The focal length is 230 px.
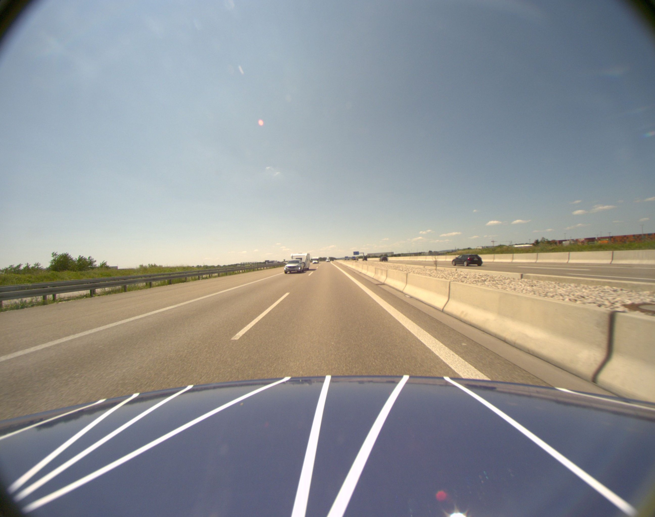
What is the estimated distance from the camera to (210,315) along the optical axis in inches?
286

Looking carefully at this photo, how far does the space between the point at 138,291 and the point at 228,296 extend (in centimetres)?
822

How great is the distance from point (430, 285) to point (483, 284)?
141 centimetres

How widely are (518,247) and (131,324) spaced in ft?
143

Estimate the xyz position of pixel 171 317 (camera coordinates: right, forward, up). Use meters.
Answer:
(-4.87, 7.13, -1.76)

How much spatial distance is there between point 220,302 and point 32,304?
10376 mm

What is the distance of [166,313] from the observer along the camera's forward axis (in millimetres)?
7887

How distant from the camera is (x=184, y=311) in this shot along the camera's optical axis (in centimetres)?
808

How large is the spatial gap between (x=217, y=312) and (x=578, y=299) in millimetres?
9179

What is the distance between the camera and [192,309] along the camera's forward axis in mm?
8320

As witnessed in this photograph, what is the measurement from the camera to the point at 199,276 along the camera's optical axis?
2205 cm

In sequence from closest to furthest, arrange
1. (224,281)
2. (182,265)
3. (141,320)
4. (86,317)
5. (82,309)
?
(141,320)
(86,317)
(82,309)
(224,281)
(182,265)

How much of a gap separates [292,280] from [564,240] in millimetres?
32641

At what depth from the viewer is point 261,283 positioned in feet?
55.8

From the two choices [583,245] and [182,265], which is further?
[182,265]

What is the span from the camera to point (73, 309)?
9350 millimetres

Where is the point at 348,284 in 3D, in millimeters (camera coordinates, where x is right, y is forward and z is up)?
(1235, 14261, -1423)

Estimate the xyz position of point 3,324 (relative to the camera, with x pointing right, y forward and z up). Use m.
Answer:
(-10.13, 7.15, -1.98)

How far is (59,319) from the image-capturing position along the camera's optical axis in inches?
298

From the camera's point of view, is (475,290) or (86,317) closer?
(475,290)

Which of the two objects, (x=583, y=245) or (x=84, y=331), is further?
(x=583, y=245)

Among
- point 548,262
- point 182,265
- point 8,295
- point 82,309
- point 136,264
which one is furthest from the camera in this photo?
point 182,265

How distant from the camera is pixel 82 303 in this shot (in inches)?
429
